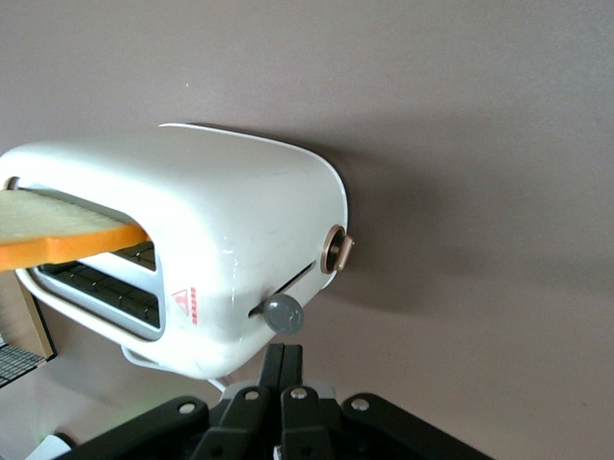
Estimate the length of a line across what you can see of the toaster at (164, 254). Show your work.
Real size ≈ 26.4 cm
Edge pixels: (18, 275), (346, 229)
Size in the image = sqrt((346 - 18)^2 + (275 - 229)^2) = 331 px
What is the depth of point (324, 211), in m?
0.270
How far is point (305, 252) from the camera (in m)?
0.248
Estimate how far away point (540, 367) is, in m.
0.285
